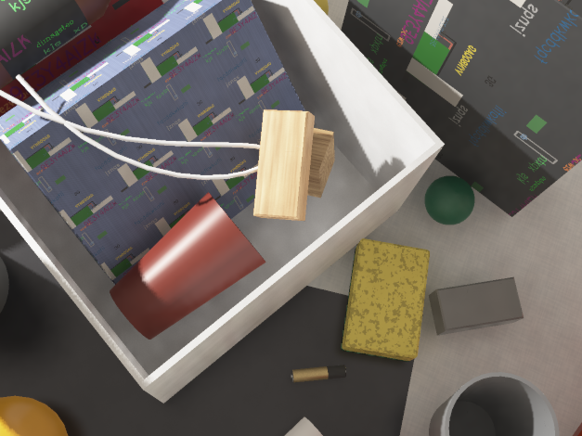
Now find how far the ball near (449, 199) is from the cup near (185, 269).
23.6 cm
Now find how far pixel (371, 245) is from the block near (284, 164).
13.3 cm
Now find how far pixel (562, 250) is from pixel (433, 178).
13.1 cm
Now find how far pixel (278, 266) is from pixel (45, 6).
28.3 cm
Now find how far pixel (168, 265) is from pixel (235, 353).
12.5 cm
What's the z-distance of the cup near (185, 269) from the camera?
62.0 cm
What's the camera's distance to pixel (45, 6)?
59.4 cm
